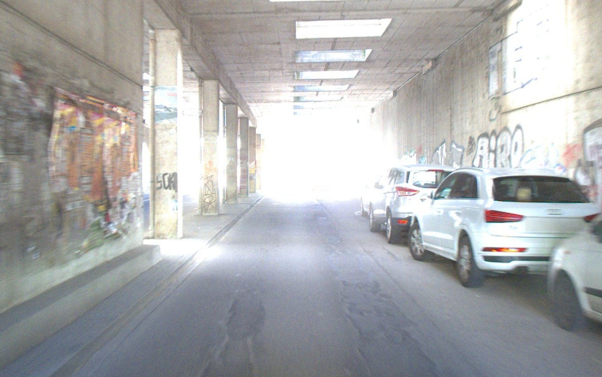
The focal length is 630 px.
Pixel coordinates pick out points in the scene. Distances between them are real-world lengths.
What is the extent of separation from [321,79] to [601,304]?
19.6 meters

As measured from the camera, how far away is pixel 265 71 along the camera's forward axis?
72.6 ft

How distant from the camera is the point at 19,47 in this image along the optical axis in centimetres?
522

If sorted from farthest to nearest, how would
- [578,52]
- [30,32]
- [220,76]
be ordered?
[220,76] → [578,52] → [30,32]

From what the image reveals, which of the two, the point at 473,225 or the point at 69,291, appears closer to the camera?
the point at 69,291

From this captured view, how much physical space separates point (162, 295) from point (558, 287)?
14.9ft

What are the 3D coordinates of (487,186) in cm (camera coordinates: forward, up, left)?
(871, 2, -254)

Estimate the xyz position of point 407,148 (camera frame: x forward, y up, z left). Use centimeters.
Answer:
(2655, 158, -444)

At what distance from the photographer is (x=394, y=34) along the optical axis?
1690 cm

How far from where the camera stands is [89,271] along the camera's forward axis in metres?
7.11

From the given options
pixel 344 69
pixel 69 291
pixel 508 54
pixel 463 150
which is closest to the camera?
pixel 69 291

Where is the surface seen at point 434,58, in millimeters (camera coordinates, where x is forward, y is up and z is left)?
(20853, 4057, -4387)

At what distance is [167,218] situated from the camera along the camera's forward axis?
13112 mm

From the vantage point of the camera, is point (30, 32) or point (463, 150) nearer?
point (30, 32)

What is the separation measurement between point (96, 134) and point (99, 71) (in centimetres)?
73

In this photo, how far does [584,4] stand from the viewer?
10538mm

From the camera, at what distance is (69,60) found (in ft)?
21.0

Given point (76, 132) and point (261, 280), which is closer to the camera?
point (76, 132)

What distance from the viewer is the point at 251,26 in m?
15.4

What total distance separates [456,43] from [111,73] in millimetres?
12804

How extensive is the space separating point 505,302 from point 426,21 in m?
9.37

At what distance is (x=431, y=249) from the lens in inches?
419

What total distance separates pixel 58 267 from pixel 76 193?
2.72ft
